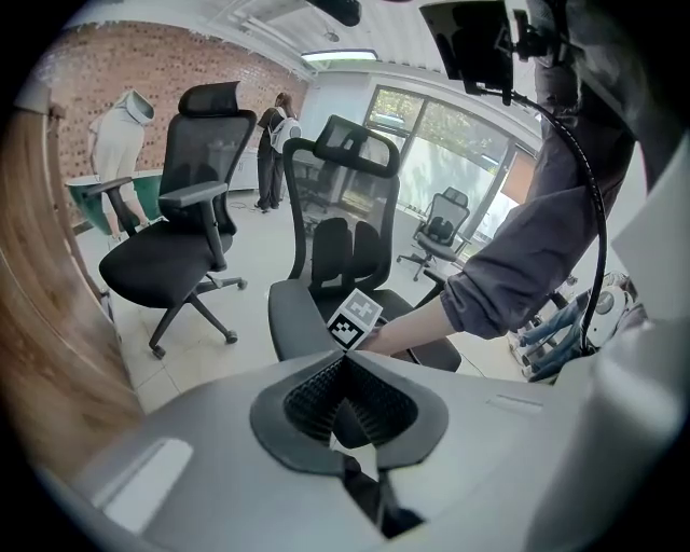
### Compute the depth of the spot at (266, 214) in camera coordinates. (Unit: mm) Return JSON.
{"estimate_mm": 2055}

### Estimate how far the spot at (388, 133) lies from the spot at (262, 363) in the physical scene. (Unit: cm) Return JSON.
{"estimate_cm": 370.5}

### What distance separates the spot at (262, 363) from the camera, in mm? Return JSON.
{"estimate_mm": 674}

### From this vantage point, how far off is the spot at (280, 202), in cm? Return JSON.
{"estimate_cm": 260.6}

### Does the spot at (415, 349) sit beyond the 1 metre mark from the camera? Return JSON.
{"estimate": false}

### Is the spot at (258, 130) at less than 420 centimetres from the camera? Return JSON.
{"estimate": true}

